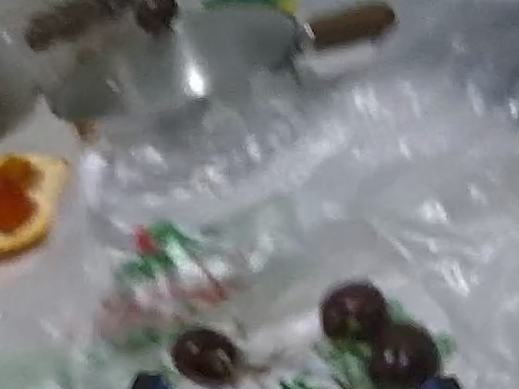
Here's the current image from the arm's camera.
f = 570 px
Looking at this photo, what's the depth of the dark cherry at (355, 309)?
22 centimetres

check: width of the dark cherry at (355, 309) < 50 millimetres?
Yes

